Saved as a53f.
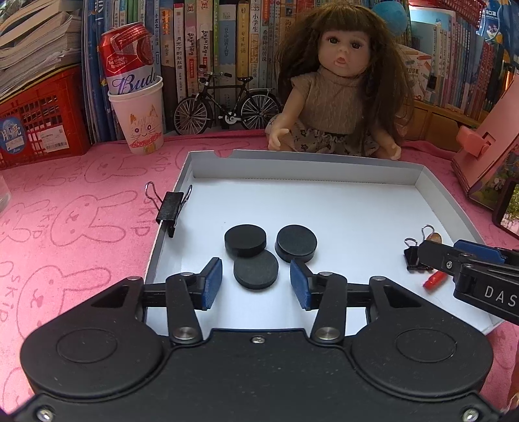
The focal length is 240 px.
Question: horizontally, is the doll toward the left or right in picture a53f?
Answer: right

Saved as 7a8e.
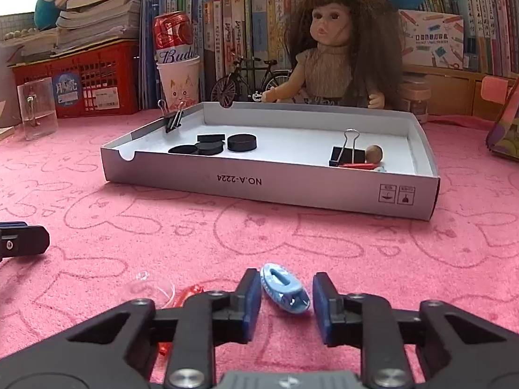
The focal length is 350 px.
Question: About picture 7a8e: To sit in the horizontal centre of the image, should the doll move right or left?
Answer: left

